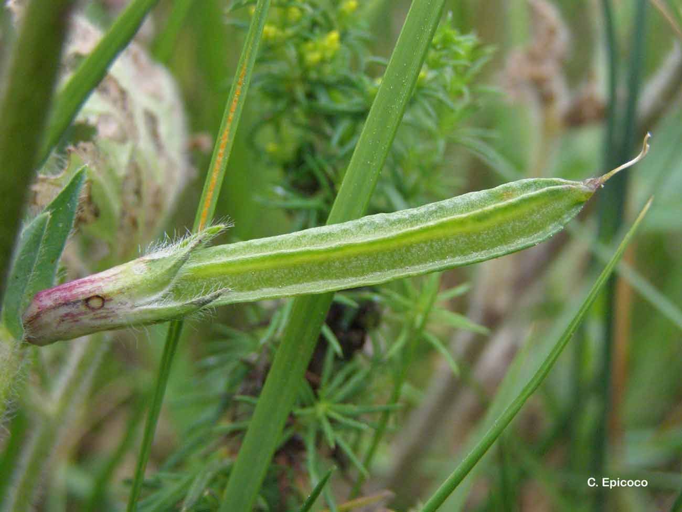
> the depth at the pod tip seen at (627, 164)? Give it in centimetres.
That's 8.3 cm.
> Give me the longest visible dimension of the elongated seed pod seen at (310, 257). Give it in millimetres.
That's around 51 mm.
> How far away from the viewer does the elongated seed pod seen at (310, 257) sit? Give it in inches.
3.2 in, roughly.
